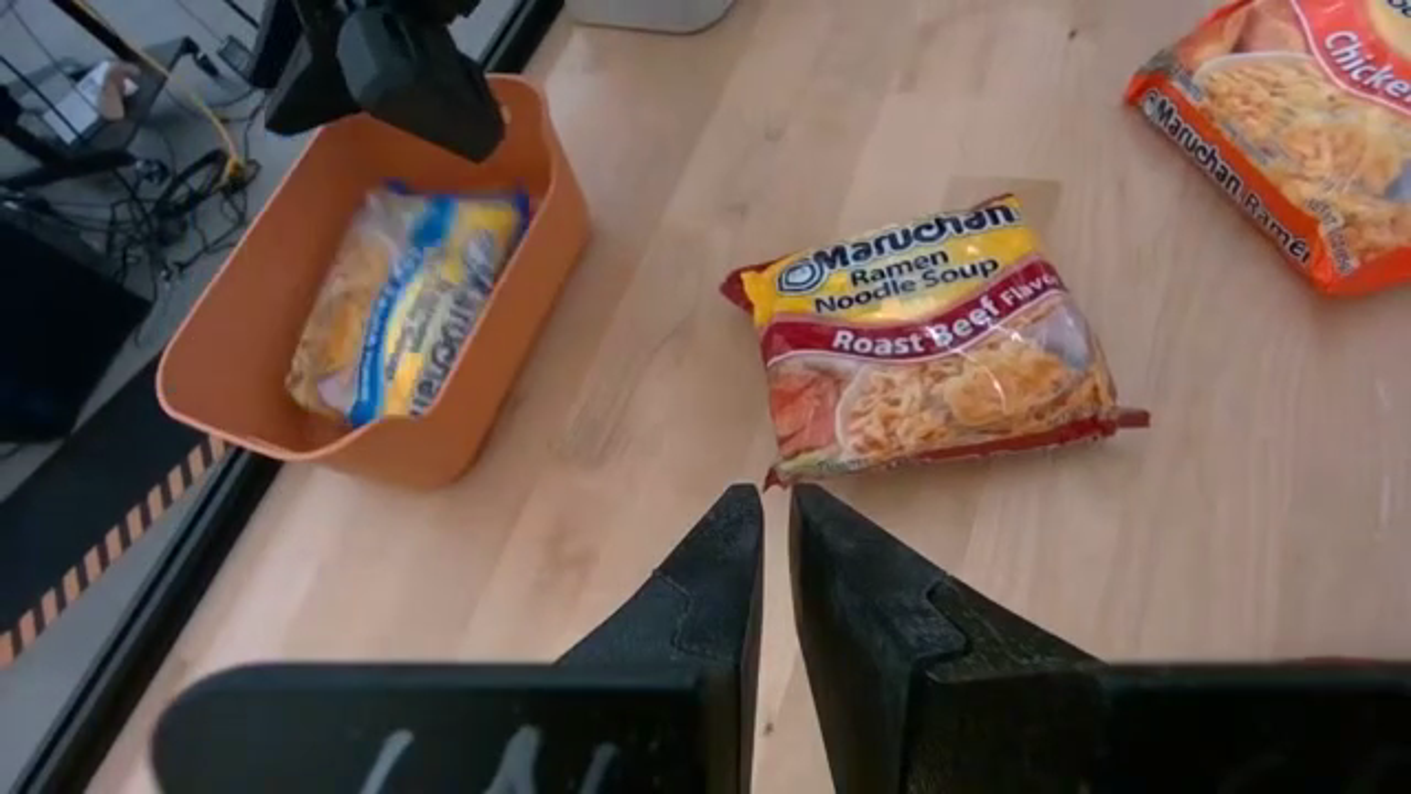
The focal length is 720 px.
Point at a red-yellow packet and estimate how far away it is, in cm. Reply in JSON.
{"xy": [1275, 91], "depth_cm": 26.7}
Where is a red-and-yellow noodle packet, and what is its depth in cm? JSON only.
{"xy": [929, 345], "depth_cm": 25.8}
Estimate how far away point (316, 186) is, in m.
0.37
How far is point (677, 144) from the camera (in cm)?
40.1
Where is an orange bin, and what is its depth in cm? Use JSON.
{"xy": [228, 353], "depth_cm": 34.3}
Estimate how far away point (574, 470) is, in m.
0.33
